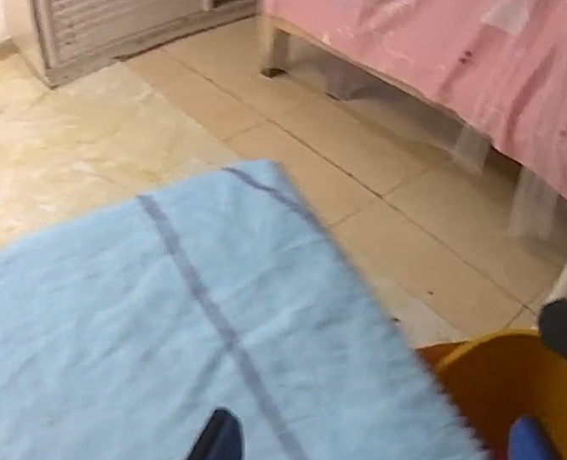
[INFO] depth reading for the surface at 565,127: 1.09 metres
[INFO] dist the surface at 565,127 to the surface at 71,60: 1.80 metres
[INFO] the surface at 527,177 / the surface at 41,427 distance: 1.26 metres
